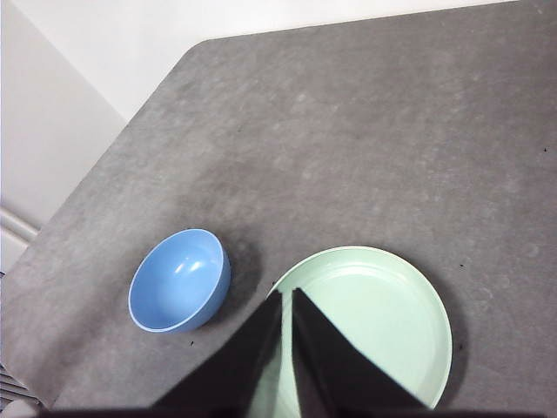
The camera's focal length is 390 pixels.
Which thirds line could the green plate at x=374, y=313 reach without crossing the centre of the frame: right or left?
right

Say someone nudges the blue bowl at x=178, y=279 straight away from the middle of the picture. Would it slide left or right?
left

